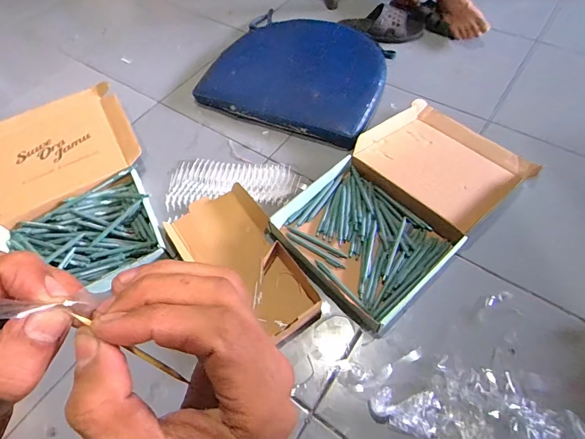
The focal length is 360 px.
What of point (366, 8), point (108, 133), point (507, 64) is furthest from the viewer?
point (366, 8)

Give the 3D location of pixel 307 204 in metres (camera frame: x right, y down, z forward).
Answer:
(0.033, -0.033, 0.785)

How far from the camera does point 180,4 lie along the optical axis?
1282 millimetres

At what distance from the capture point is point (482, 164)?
0.822m

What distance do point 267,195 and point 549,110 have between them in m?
0.778

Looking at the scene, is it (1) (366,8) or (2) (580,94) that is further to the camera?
(1) (366,8)

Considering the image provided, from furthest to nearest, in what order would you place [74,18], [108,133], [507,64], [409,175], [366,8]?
[74,18], [366,8], [507,64], [108,133], [409,175]

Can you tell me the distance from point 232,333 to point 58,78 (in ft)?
4.285

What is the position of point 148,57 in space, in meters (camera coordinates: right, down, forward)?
(-0.462, -0.522, 1.158)

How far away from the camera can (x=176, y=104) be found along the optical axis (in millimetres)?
1015

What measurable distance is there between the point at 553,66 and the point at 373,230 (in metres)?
0.745

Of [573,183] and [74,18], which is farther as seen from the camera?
[74,18]

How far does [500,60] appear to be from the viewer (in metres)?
0.983

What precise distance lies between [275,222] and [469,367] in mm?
432

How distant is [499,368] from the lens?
1.929 ft

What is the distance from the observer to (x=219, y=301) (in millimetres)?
155

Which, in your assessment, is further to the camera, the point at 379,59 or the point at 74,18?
the point at 74,18

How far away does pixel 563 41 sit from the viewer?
0.987m

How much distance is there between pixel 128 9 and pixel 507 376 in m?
1.550

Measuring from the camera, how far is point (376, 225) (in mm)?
744

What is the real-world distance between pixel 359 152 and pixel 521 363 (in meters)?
0.505

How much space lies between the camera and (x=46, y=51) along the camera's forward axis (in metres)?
1.205

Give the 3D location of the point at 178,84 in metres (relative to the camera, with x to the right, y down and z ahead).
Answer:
(-0.337, -0.399, 1.067)
